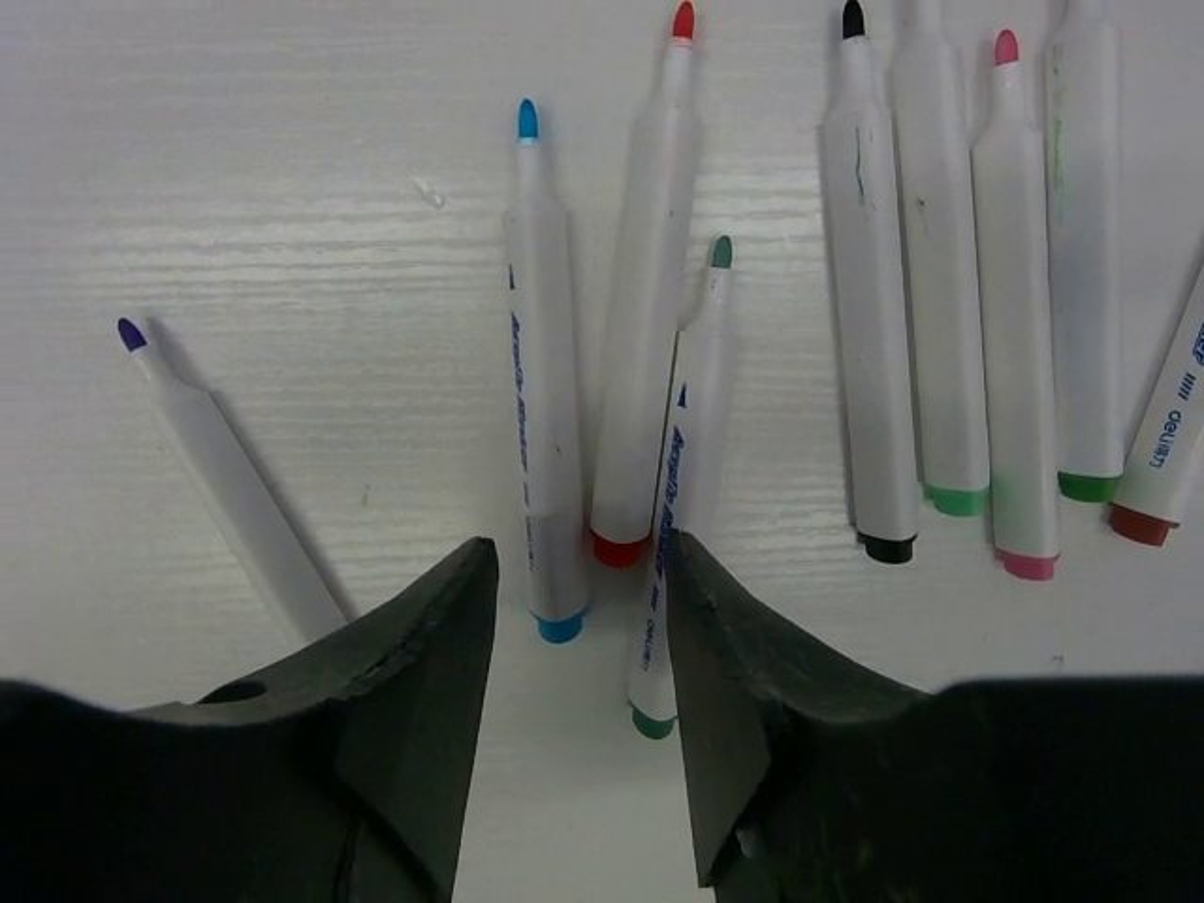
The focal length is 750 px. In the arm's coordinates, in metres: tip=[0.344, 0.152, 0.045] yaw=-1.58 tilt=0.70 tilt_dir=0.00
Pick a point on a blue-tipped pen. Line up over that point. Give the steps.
Blue-tipped pen: at (529, 121)
Spot straight below the gripper: (581, 538)
Gap right in the picture ≈ -0.008 m
Gap up in the picture ≈ 0.084 m
Picture right, in the arm's axes = (cos(yaw), sin(yaw)) = (cos(-1.58), sin(-1.58)) = (-0.009, -1.000)
Picture up, in the arm's axes = (-sin(yaw), cos(yaw)) = (1.000, -0.009)
Move = gap right × picture right + gap up × picture up = -0.008 × (-0.009, -1.000) + 0.084 × (1.000, -0.009) = (0.084, 0.007) m
Goal = tip + move = (0.344, 0.152) + (0.084, 0.007) = (0.428, 0.159) m
Distance to move = √(0.084² + 0.007²) = 0.084 m
Lined up to begin with (within 0.02 m)? 0.084 ≥ 0.02, so no
